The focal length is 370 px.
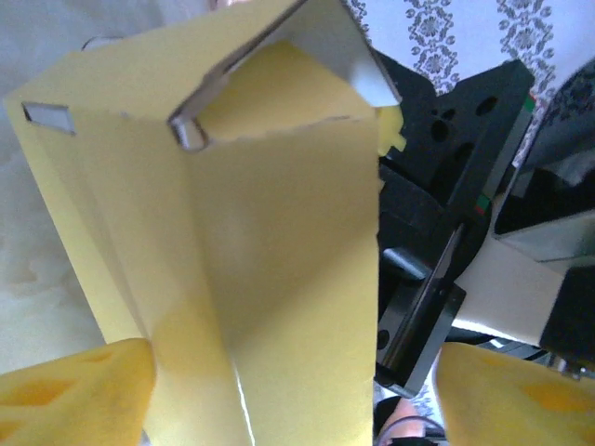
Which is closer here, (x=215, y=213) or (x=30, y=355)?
(x=215, y=213)

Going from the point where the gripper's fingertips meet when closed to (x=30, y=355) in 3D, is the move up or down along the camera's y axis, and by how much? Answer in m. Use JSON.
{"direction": "down", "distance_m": 0.025}

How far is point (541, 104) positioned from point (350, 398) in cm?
67.1

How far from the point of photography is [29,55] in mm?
183

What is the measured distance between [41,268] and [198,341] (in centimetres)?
14.6

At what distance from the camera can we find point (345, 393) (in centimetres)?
8.4

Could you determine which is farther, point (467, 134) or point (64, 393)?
point (467, 134)

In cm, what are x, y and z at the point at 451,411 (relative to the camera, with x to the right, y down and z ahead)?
(3.8, 4.4, 8.7)

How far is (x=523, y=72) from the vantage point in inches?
4.12

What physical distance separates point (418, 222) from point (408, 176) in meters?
0.014

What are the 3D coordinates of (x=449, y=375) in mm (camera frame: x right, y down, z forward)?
(38, 36, 87)

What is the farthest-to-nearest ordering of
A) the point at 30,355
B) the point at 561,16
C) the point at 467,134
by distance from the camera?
1. the point at 561,16
2. the point at 30,355
3. the point at 467,134

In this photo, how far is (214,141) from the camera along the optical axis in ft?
0.163

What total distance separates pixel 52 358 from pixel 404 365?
16.5 cm

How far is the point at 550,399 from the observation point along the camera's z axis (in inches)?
2.79

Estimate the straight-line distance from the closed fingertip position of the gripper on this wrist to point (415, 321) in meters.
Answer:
0.037

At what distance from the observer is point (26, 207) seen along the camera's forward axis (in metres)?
0.172

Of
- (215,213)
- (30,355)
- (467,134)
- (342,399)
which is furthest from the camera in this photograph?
(30,355)

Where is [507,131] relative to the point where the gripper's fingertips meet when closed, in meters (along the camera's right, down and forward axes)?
(0.062, -0.062, 0.011)

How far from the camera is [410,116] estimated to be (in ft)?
0.336

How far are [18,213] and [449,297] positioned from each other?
18.6 centimetres

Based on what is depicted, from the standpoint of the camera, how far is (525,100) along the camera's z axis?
106mm

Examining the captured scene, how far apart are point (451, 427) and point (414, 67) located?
0.656 m

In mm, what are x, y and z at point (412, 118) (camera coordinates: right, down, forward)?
(34, -30, 102)

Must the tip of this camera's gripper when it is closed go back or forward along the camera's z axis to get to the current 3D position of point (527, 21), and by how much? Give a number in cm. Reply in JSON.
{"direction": "forward", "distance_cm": 46.5}

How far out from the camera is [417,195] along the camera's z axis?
0.096 meters
